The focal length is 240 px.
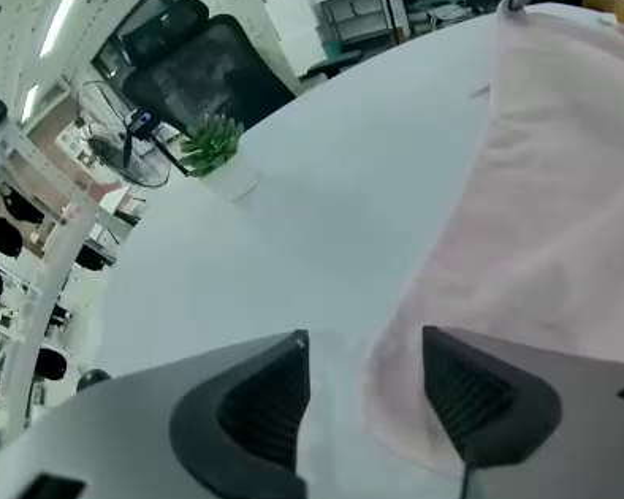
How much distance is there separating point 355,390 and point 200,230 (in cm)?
23.3

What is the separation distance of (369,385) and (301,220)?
0.137m

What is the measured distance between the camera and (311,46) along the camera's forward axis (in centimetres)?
223.8

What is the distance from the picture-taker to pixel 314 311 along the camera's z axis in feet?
0.531

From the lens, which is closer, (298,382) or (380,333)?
(298,382)

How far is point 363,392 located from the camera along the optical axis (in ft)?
0.409

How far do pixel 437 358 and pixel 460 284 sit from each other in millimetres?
63

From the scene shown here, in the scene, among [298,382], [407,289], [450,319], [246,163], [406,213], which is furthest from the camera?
[246,163]

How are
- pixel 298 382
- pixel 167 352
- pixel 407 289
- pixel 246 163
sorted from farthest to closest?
1. pixel 246 163
2. pixel 167 352
3. pixel 407 289
4. pixel 298 382

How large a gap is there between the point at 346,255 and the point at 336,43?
10.590 ft

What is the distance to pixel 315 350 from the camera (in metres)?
0.148

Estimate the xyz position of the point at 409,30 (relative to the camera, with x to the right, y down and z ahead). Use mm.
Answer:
(1093, -2708, 2048)

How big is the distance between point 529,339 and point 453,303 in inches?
1.87

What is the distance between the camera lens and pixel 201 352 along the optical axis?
0.619 feet

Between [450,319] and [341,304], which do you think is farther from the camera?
[341,304]

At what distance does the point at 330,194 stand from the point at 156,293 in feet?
0.724

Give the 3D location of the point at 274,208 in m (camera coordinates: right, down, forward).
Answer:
(-0.037, -0.039, 0.232)

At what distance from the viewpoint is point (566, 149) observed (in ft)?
0.375

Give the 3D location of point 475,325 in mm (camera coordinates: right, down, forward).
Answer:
(87, 45, 110)

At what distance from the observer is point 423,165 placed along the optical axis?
6.91 inches

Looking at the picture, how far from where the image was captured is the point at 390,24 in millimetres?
1783

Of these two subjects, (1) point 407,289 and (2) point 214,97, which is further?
(2) point 214,97

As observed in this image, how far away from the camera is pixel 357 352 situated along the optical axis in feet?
0.448
